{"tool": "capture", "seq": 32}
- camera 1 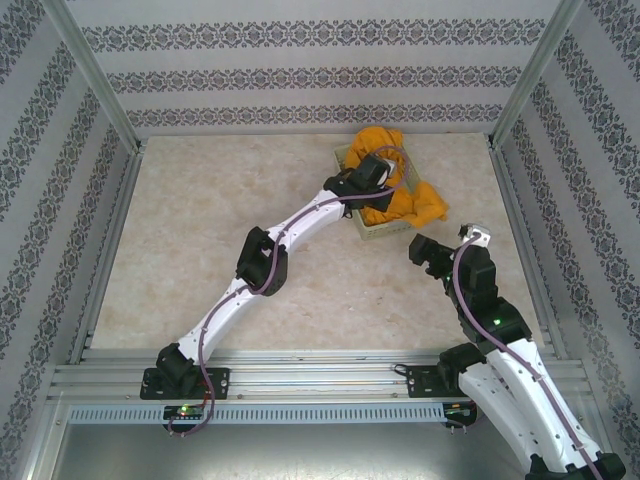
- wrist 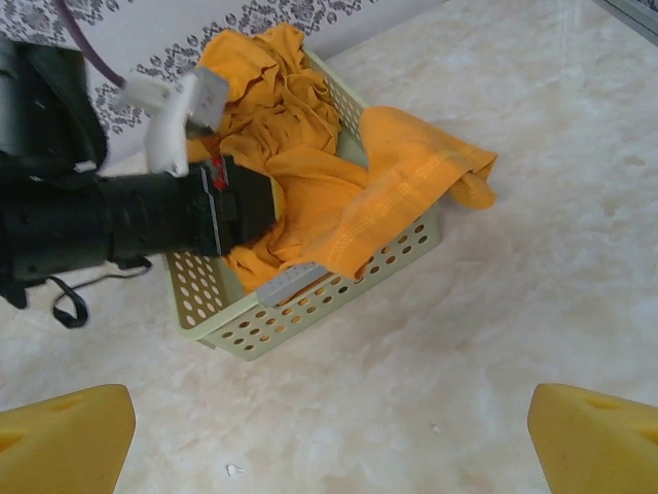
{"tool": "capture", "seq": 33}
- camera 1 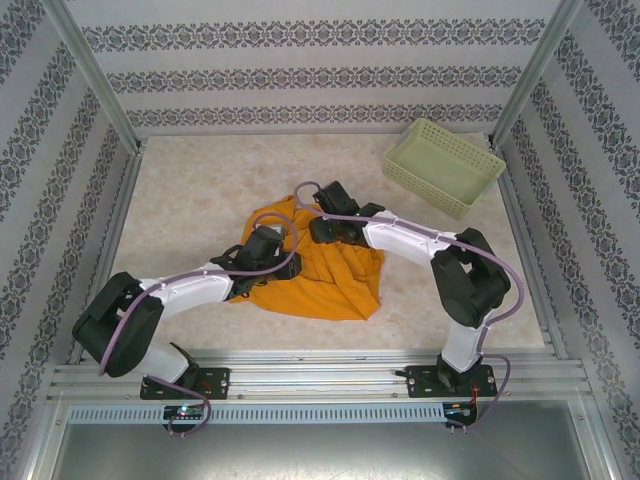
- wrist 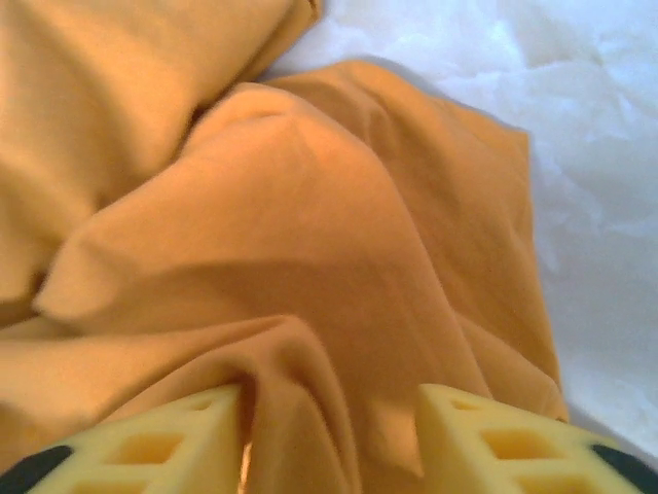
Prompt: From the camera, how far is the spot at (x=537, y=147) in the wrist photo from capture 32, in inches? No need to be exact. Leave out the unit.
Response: 14

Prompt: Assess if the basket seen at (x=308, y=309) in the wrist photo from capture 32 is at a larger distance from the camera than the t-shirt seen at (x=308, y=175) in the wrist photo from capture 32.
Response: no

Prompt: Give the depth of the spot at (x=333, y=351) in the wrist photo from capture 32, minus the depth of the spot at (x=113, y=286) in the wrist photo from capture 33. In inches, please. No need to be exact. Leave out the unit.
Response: 8

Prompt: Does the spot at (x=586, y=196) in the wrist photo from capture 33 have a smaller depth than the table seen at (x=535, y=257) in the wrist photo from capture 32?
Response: yes

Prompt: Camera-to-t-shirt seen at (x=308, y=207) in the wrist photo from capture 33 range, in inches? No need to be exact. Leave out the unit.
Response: 5

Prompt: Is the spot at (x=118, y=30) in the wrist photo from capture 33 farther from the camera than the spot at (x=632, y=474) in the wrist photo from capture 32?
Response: yes

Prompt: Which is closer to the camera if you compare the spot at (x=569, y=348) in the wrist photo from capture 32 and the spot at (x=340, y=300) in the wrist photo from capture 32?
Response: spot at (x=569, y=348) in the wrist photo from capture 32

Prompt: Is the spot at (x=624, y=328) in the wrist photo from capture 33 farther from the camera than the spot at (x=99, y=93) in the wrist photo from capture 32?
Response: no

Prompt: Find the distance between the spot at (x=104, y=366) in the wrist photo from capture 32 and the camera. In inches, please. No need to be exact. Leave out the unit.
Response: 16

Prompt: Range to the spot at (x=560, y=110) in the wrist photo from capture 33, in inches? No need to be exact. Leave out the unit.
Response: 7

